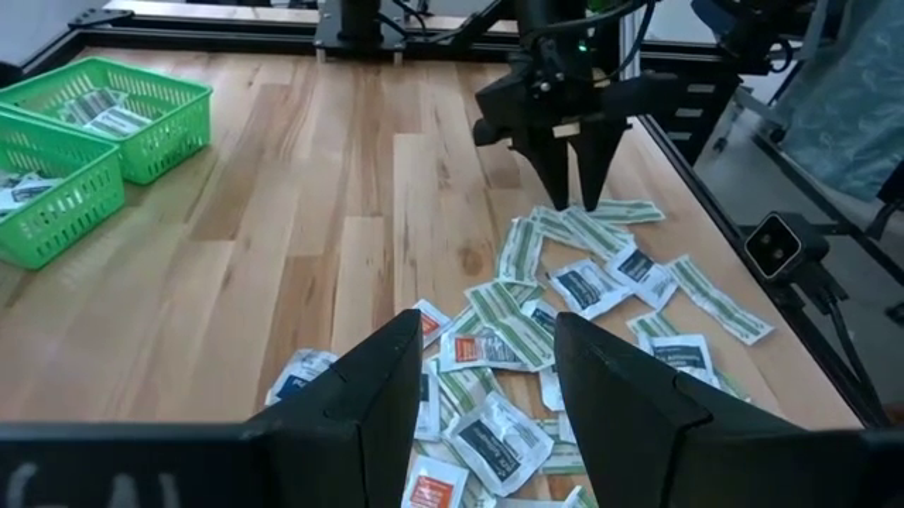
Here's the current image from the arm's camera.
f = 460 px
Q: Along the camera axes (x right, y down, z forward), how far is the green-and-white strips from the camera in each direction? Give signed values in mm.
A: (135, -43, 442)
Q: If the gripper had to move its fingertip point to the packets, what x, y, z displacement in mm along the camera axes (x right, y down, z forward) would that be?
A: (11, 84, 174)
